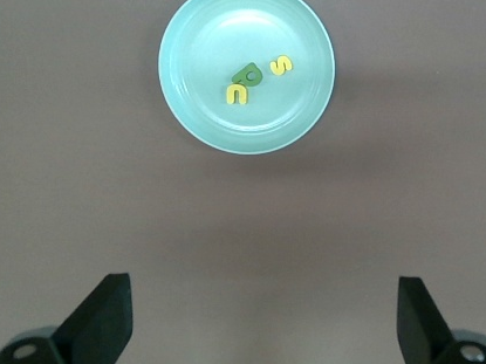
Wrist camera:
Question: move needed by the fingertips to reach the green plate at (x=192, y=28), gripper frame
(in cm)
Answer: 10.7 centimetres to the left, 12.6 centimetres up, 37.0 centimetres forward

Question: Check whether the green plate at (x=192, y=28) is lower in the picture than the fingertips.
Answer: no

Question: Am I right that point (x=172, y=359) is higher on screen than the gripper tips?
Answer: no

